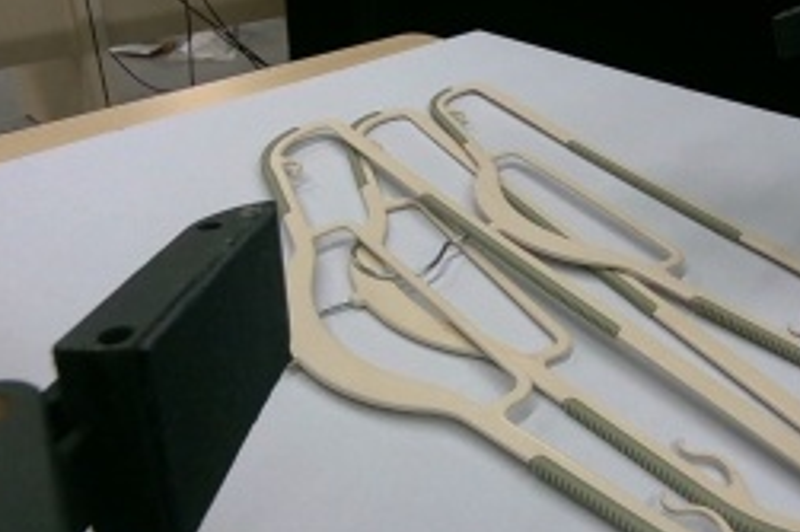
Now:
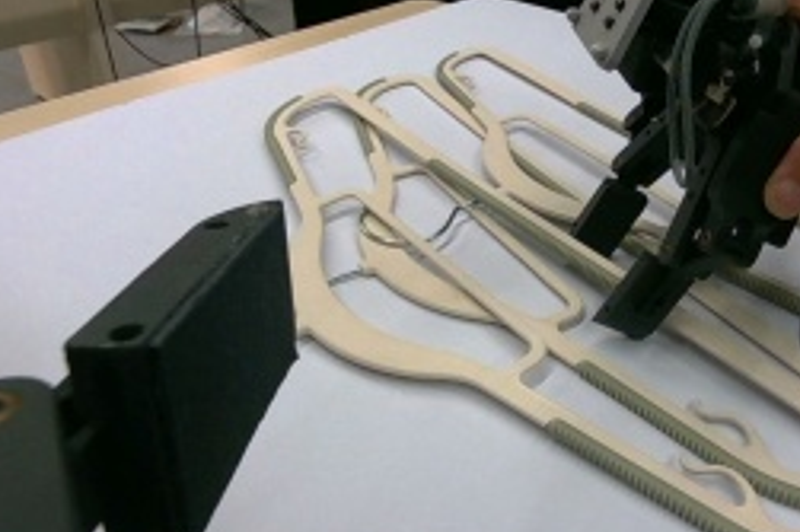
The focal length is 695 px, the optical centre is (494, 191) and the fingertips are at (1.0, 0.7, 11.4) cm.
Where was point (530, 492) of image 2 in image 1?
[512, 528]
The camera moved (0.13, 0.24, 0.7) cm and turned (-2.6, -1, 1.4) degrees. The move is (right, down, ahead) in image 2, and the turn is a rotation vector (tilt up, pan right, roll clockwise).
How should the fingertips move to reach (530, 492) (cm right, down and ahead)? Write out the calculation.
Match in image 1: (512, 528)
Lens distortion: small
Corrected for the turn = (512, 528) rotated by (2.6, 1, -1.4) degrees = (531, 489)
Parallax in y = 489 - 492 = -3 px, too small to triangulate
Depth ≈ 22.7 cm
Right of the camera = (x - centre x) * depth / focal length = (530 - 494) * 22.7 / 695 = 1.2 cm
Down from the camera = (y - centre y) * depth / focal length = (492 - 191) * 22.7 / 695 = 9.8 cm
From the fingertips = (right, down, depth) - fingertips = (1.2, 9.8, 22.7) - (1.0, 0.7, 11.4) = (0.2, 9.1, 11.3) cm
Would closing now pinch that exact spot? no
